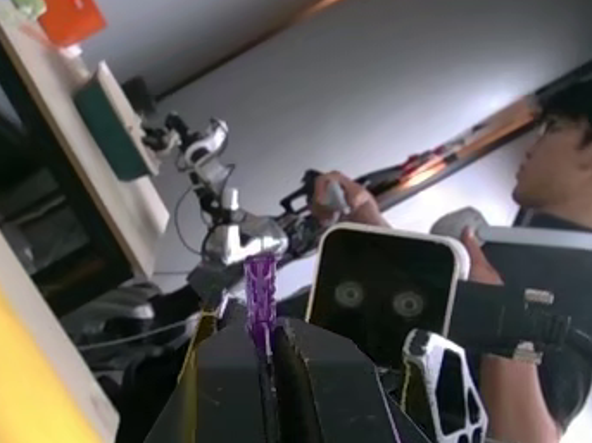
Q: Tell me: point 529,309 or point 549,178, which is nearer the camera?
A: point 529,309
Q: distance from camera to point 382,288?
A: 22.7 centimeters
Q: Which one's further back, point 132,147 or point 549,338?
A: point 132,147
